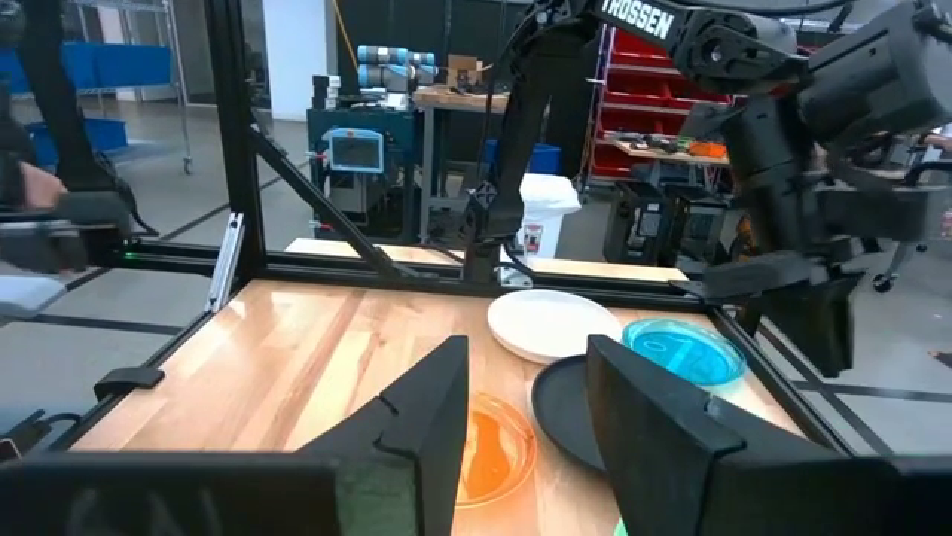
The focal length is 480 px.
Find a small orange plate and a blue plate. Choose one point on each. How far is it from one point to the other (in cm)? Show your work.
Small orange plate: pixel (500, 451), depth ≈ 46.1 cm
Blue plate: pixel (682, 347), depth ≈ 66.1 cm
Gap across the image ≈ 26.8 cm
Depth gap = 66.1 - 46.1 = 20.0 cm
Straight-line distance = √(gap across the image² + depth gap²) = √(26.8² + 20.0²) = 33.4 cm
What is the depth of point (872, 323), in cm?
267.0
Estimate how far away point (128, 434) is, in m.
0.443
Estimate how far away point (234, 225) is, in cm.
70.8
